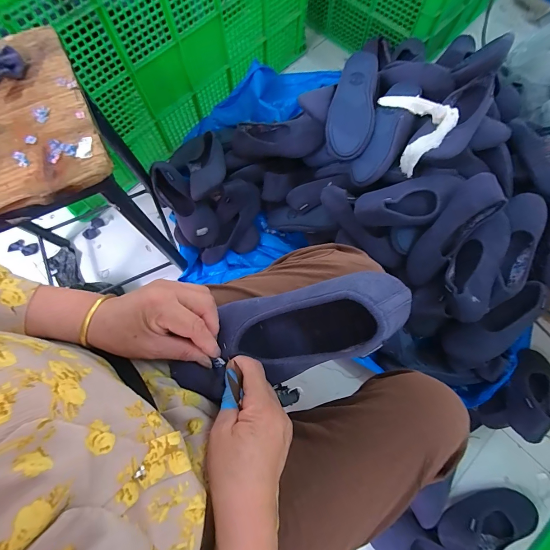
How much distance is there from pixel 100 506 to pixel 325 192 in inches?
26.30

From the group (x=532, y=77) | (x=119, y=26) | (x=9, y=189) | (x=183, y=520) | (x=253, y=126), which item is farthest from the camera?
(x=532, y=77)

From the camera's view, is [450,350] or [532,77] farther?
[532,77]

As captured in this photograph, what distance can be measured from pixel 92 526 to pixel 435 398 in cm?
33.9

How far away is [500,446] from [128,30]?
132.6 cm

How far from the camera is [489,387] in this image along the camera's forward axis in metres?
0.713

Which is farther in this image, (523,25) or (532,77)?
(523,25)

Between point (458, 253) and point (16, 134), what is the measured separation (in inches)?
31.97

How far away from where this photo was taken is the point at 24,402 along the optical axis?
167 millimetres

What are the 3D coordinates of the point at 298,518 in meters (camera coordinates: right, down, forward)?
(0.024, 0.245, 0.305)

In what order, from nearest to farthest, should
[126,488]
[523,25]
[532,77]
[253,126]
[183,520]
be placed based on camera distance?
[126,488] → [183,520] → [253,126] → [532,77] → [523,25]

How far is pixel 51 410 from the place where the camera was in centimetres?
17.2

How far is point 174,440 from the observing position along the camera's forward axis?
0.232 meters

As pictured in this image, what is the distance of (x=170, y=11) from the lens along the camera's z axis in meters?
0.702

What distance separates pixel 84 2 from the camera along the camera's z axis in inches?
22.58

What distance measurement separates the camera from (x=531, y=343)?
2.656ft

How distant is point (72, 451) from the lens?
166 millimetres

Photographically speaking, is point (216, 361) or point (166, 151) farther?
point (166, 151)

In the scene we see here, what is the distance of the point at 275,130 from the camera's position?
0.815 m

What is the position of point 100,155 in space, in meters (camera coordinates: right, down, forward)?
(-0.232, -0.159, 0.402)

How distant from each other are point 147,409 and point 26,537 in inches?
3.68

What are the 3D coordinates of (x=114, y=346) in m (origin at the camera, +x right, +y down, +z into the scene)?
(-0.151, 0.067, 0.285)

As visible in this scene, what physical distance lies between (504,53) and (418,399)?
2.269ft
